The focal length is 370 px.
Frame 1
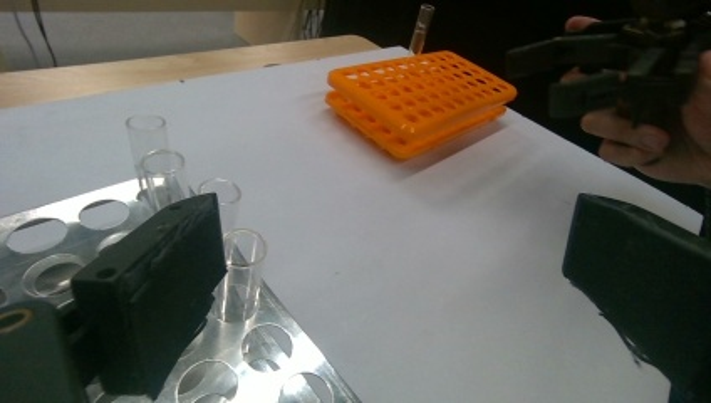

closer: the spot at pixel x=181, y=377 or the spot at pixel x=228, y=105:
spot at pixel x=181, y=377
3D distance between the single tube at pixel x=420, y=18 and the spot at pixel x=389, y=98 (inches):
4.6
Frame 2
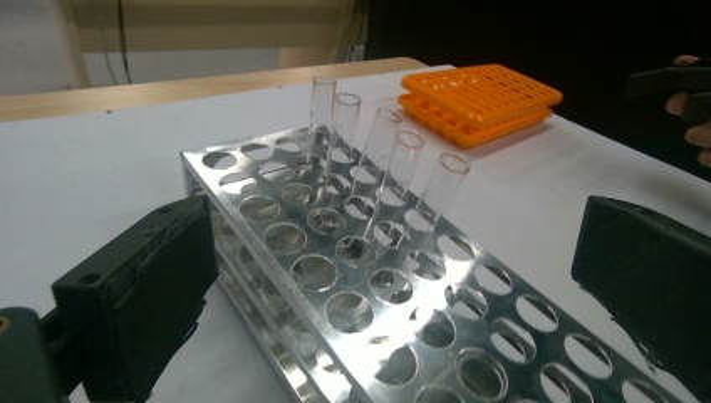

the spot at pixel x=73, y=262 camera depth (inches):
8.6
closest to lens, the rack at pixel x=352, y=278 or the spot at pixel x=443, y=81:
rack at pixel x=352, y=278
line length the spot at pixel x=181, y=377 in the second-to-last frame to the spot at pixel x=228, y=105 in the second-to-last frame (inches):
12.4
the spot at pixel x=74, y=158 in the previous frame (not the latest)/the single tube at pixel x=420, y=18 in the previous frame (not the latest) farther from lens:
single tube at pixel x=420, y=18 in the previous frame (not the latest)
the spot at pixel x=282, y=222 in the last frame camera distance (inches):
6.9
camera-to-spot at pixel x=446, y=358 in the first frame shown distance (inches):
9.1
